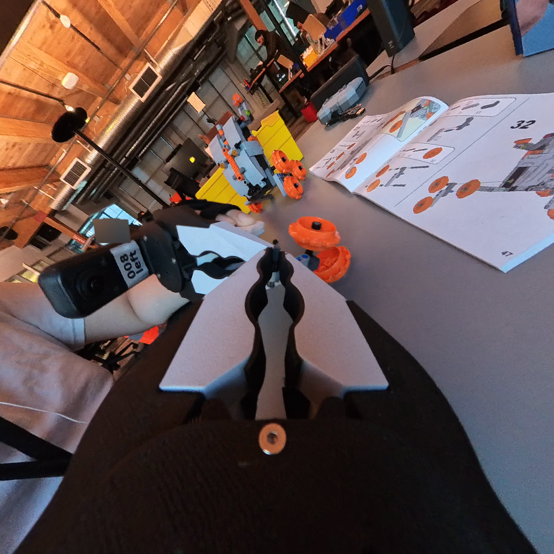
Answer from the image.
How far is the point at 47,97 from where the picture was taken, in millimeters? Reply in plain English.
The distance between the lens and the point at 47,97 is 4009 mm.
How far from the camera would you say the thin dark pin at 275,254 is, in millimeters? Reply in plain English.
The camera sees the thin dark pin at 275,254 at a depth of 141 mm.
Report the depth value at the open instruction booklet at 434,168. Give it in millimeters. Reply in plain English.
The depth of the open instruction booklet at 434,168 is 197 mm.
